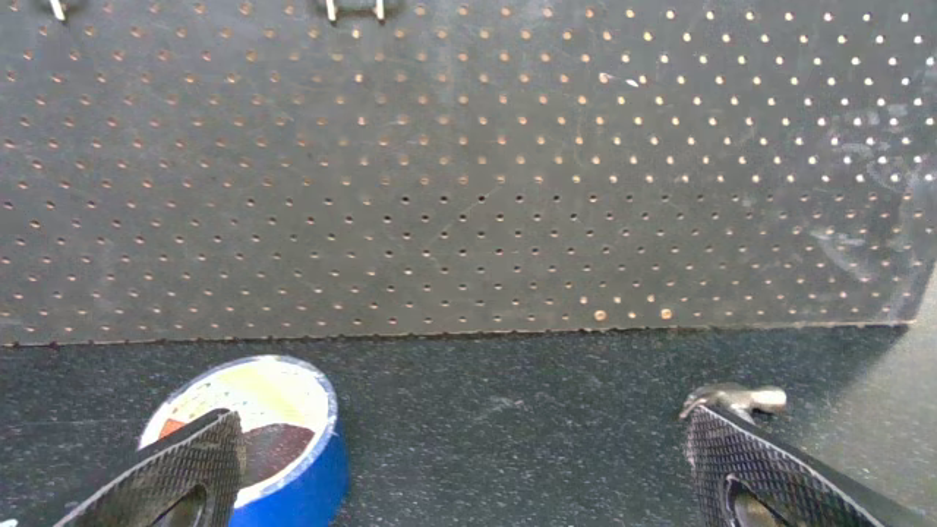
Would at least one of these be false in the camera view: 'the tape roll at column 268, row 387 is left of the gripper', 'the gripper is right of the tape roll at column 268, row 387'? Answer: no
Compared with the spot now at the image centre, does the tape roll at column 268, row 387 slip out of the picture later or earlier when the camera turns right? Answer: earlier
